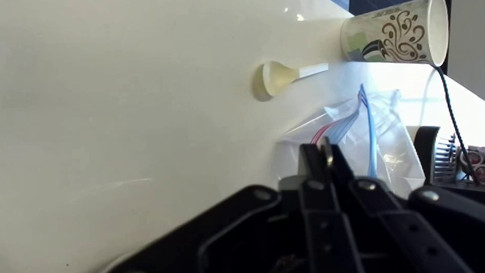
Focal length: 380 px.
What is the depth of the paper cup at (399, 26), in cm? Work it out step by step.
Physical size ~ 12.6 cm
Endpoints: (343, 23), (448, 29)
Size in the image = sqrt((448 - 343)**2 + (29 - 23)**2) = 105 px
Depth = focal length * physical size / size in the image = 380 * 12.6 / 105 = 45.6 cm
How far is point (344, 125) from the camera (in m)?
0.389
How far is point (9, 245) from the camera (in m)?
0.213
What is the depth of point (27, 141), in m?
0.218
